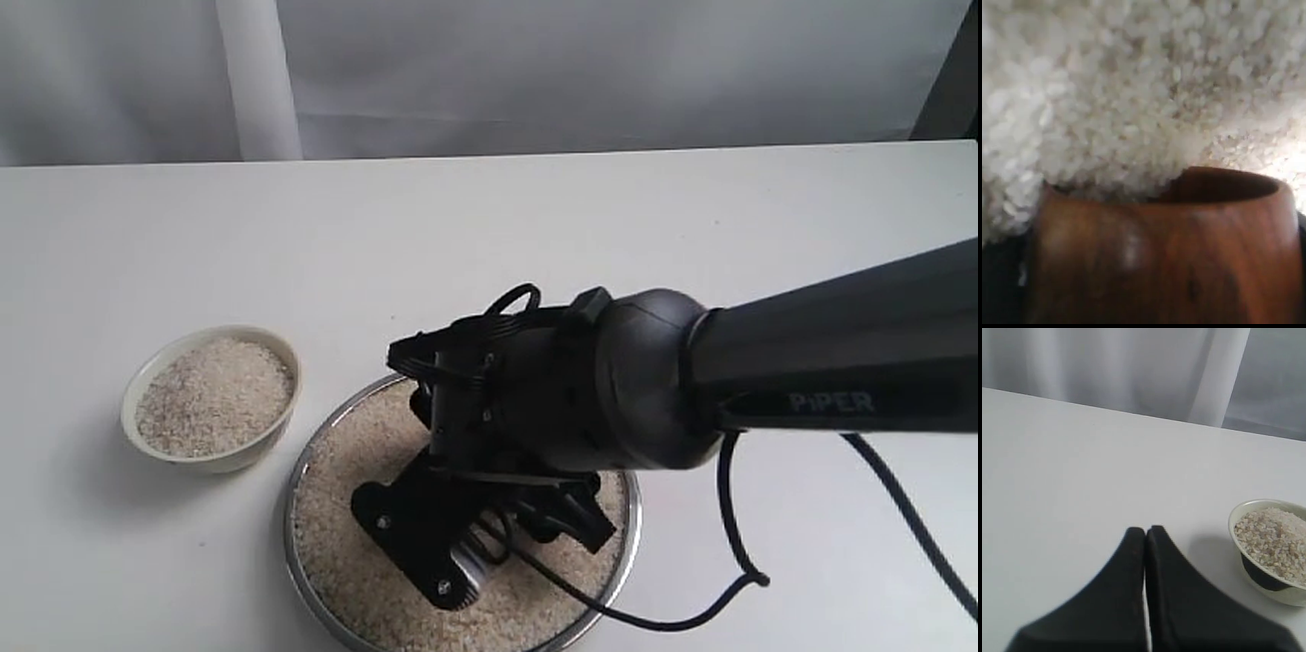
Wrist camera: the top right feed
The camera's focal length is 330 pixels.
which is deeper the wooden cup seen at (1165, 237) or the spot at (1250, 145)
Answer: The spot at (1250, 145).
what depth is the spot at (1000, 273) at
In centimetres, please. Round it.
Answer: Approximately 8 centimetres.
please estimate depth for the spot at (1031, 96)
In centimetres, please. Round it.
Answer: Approximately 7 centimetres.
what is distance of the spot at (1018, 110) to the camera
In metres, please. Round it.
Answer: Approximately 0.07 metres.
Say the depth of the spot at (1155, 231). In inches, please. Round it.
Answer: Approximately 3 inches.
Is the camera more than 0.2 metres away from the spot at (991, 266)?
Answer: No.
